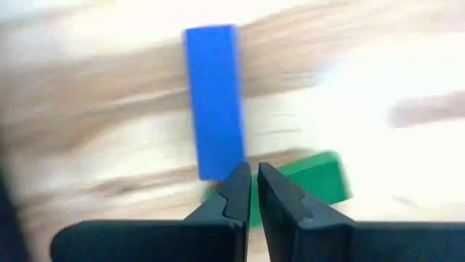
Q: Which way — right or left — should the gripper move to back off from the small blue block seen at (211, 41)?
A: right
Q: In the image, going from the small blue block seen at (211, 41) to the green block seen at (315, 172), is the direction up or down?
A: down
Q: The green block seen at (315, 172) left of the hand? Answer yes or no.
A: no
